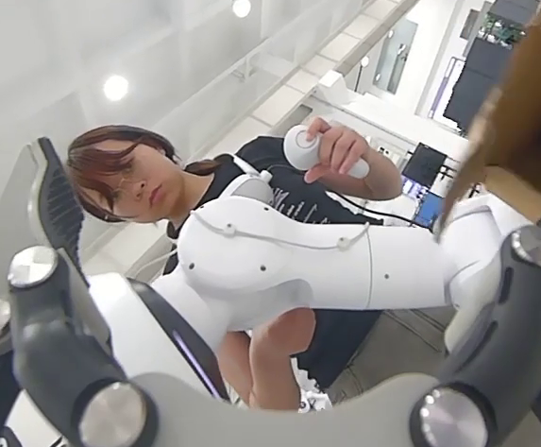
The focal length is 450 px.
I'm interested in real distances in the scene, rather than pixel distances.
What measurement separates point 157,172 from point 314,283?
48.8 cm

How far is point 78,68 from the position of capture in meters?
3.787

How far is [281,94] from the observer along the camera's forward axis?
17.552 ft

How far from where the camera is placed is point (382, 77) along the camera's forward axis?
566.3cm

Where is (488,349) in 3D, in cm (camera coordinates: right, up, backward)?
(3.1, -1.8, -6.6)

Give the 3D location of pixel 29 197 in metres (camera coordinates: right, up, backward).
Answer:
(-0.050, 0.005, -0.099)

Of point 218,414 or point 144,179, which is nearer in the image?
point 218,414

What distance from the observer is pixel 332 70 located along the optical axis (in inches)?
210.27

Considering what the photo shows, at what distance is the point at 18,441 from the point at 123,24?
4.186m

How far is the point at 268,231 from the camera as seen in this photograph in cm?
49.0

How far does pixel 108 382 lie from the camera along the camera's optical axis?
71mm

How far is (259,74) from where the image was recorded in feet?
16.862

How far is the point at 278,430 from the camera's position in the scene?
6.5cm

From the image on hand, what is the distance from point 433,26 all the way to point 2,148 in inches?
191.73

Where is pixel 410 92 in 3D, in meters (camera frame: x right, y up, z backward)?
(1.808, 1.669, -5.513)

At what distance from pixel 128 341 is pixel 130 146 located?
55.3 centimetres

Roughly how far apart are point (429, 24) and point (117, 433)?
6083mm

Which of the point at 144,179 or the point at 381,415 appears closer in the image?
the point at 381,415

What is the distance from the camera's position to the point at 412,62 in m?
5.405

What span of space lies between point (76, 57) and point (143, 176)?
3.431 m
